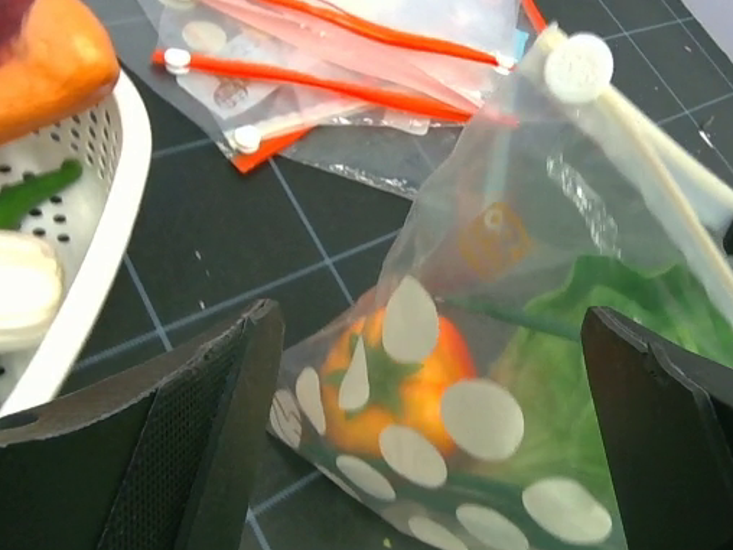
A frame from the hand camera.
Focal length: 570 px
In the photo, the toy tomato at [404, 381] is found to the left of the gripper.
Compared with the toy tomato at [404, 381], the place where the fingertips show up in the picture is higher.
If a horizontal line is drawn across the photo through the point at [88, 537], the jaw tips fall above it.
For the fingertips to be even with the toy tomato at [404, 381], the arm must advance 12 mm.
